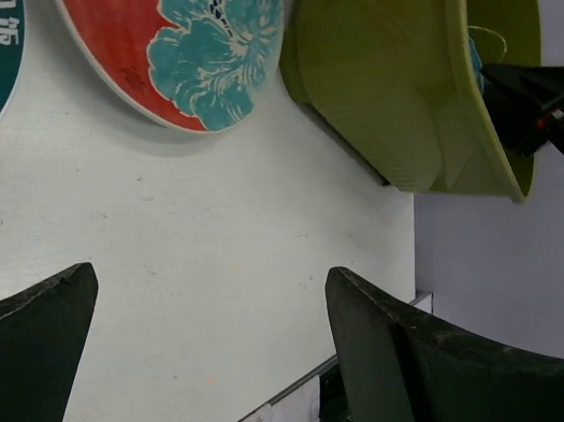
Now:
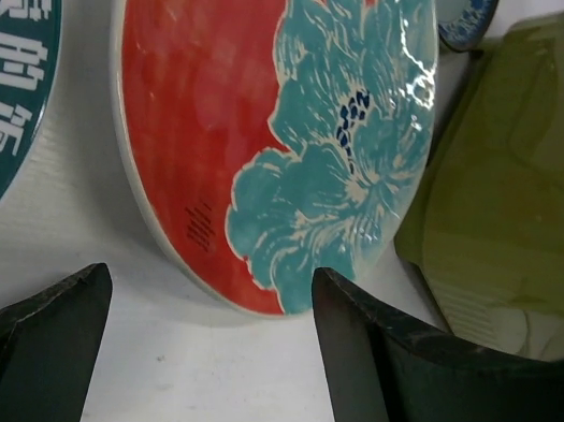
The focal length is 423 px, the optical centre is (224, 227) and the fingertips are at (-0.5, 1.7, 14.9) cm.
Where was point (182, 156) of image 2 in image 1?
[109, 38]
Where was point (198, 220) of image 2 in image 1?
[131, 76]
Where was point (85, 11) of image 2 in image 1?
out of view
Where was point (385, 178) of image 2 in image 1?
[257, 35]
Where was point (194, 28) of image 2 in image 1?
out of view
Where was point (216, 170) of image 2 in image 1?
[133, 45]
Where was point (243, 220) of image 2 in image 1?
[161, 76]
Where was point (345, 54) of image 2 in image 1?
out of view
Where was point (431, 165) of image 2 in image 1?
[294, 17]
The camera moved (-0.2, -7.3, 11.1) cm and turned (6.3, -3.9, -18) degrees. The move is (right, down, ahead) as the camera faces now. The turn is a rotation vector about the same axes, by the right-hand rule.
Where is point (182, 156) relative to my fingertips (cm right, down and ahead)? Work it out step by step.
Same point in image 1: (109, 38)
Lens distortion: small
Without the rotation = (109, 38) rotated by (-6.3, 3.9, 18) degrees = (196, 72)
Shift in y = 72 - 156 = -84 px
Pixels from centre = 72 - 227 = -155 px
Depth = (focal length * move down - pixels from centre * move ahead) / shift = (423 * (-7.3) - (-155) * 11.1) / (-84) = (-3087.9 - (-1720.5)) / (-84) = -1367.4 / (-84) = 16.3 cm
Right of the camera = (x - centre x) * depth / focal length = (182 - 224) * 16.3 / 423 = -1.6 cm
Down from the camera = (y - centre y) * depth / focal length = (156 - 227) * 16.3 / 423 = -2.7 cm
From the fingertips = (right, down, depth) - fingertips = (-1.6, -2.7, 16.3) - (-0.5, 1.7, 14.9) = (-1.1, -4.4, 1.4) cm
Between the fingers? no
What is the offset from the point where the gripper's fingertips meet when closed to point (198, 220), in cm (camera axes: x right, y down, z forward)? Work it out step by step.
Same point in image 1: (131, 76)
Lens distortion: small
Without the rotation = (131, 76) rotated by (-6.3, 3.9, 18) degrees = (205, 111)
Shift in y = 111 - 220 = -109 px
Pixels from centre = 111 - 227 = -116 px
Depth = (focal length * move down - pixels from centre * move ahead) / shift = (423 * (-7.3) - (-116) * 11.1) / (-109) = (-3087.9 - (-1287.6)) / (-109) = -1800.3 / (-109) = 16.5 cm
Right of the camera = (x - centre x) * depth / focal length = (198 - 224) * 16.5 / 423 = -1.0 cm
Down from the camera = (y - centre y) * depth / focal length = (220 - 227) * 16.5 / 423 = -0.3 cm
From the fingertips = (right, down, depth) - fingertips = (-1.0, -0.3, 16.5) - (-0.5, 1.7, 14.9) = (-0.5, -2.0, 1.6) cm
Between the fingers? no
